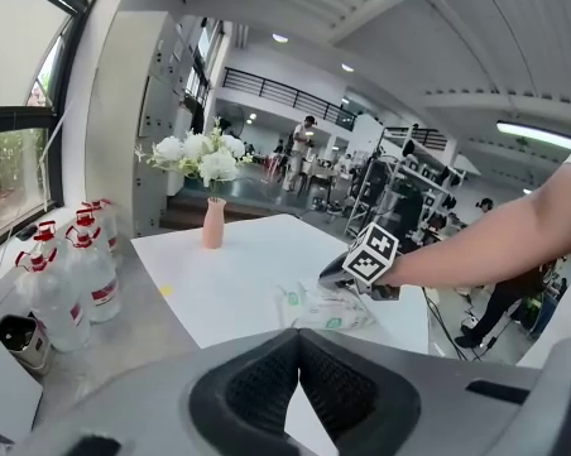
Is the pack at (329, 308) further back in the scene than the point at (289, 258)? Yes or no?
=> no
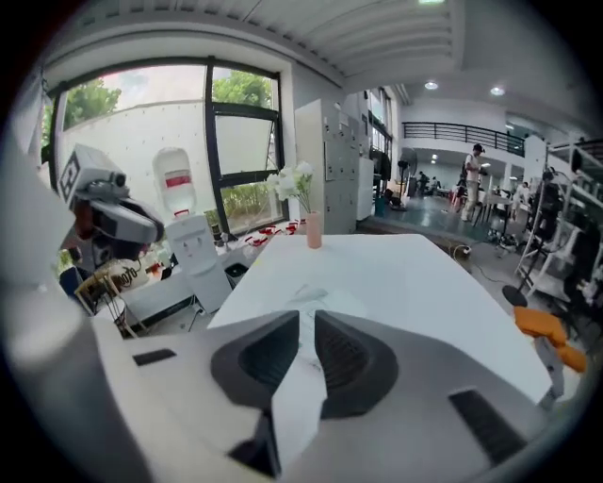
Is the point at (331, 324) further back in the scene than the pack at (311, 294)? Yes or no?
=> no
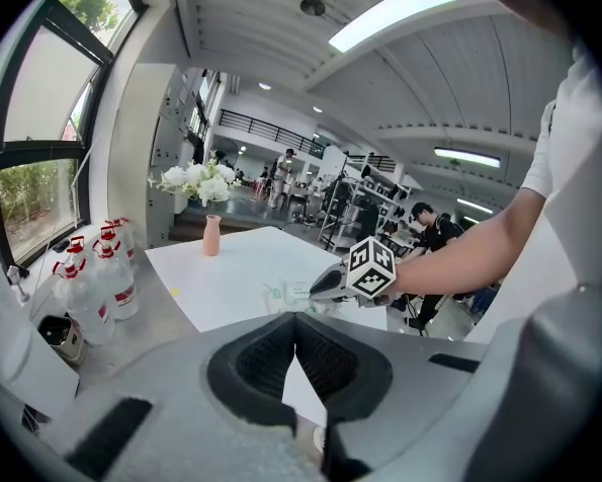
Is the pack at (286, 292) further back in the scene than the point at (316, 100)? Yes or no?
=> no
